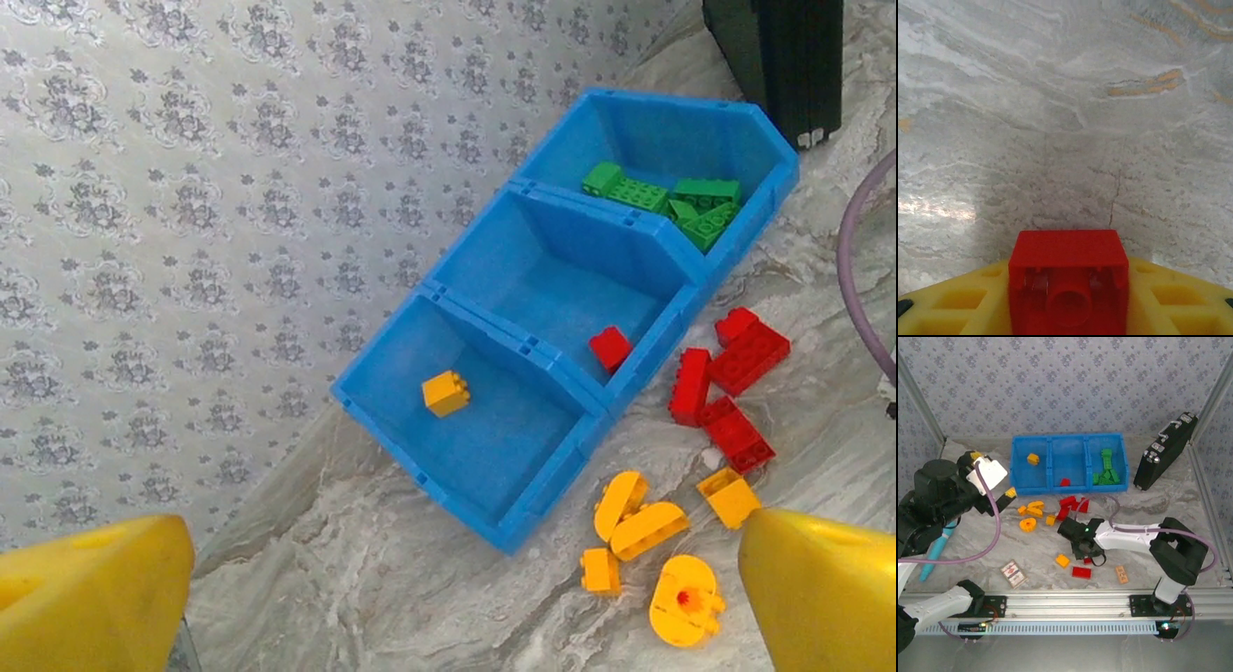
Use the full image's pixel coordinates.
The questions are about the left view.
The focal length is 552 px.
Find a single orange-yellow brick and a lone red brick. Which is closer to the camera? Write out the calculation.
Single orange-yellow brick: pixel (445, 394), depth ≈ 60.3 cm
Lone red brick: pixel (610, 346), depth ≈ 52.9 cm
Depths: 52.9 < 60.3
Answer: lone red brick
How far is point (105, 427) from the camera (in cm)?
59.8
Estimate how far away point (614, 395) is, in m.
0.482
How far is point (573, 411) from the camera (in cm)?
52.5
